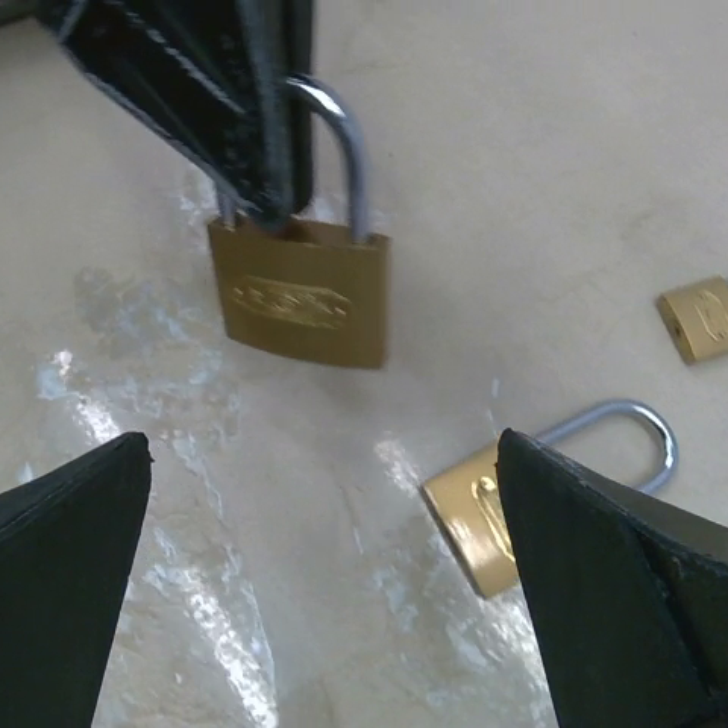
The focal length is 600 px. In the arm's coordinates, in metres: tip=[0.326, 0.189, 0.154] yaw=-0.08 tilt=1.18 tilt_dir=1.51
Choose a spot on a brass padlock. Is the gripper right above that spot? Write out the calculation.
Brass padlock: pixel (304, 291)
Going straight down, the gripper lands at: (341, 499)
Error right in the picture ≈ -0.009 m
Error up in the picture ≈ 0.060 m
Picture right, in the arm's axes = (cos(yaw), sin(yaw)) = (cos(-0.08), sin(-0.08)) = (0.997, -0.080)
Picture up, in the arm's axes = (-sin(yaw), cos(yaw)) = (0.080, 0.997)
Move = error right × picture right + error up × picture up = -0.009 × (0.997, -0.080) + 0.060 × (0.080, 0.997) = (-0.004, 0.061) m
Goal = tip + move = (0.326, 0.189) + (-0.004, 0.061) = (0.322, 0.250) m
Length of the move = √((-0.004)² + 0.061²) = 0.061 m
Lined up (within 0.02 m)? 0.061 ≥ 0.02, so no
